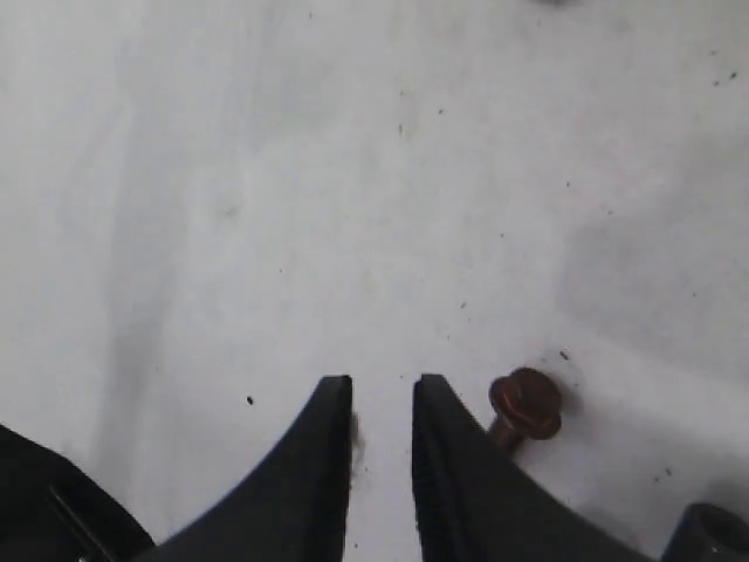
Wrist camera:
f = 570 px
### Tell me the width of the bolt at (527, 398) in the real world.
1.6 cm

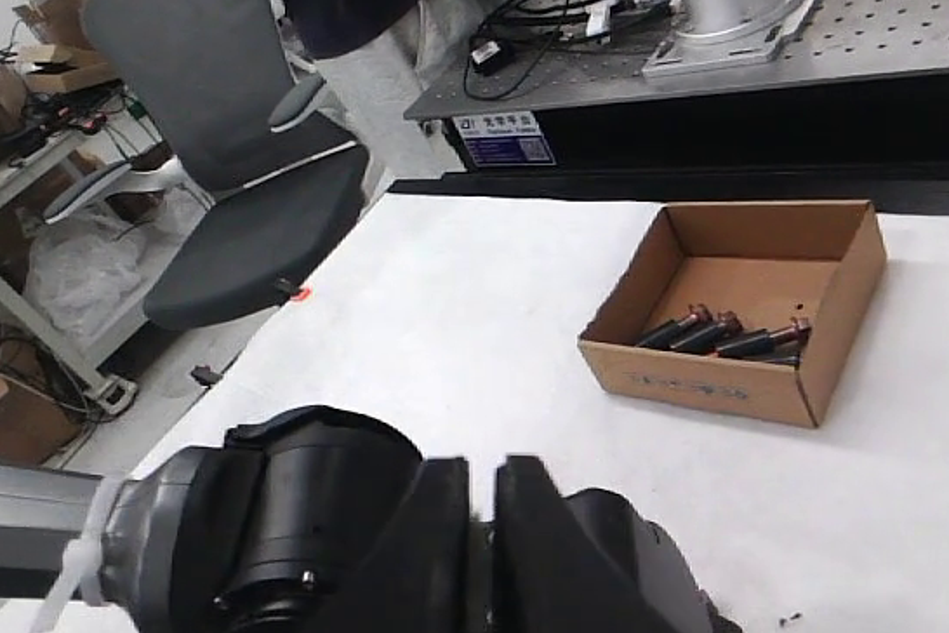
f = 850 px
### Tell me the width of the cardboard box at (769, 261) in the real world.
15.6 cm

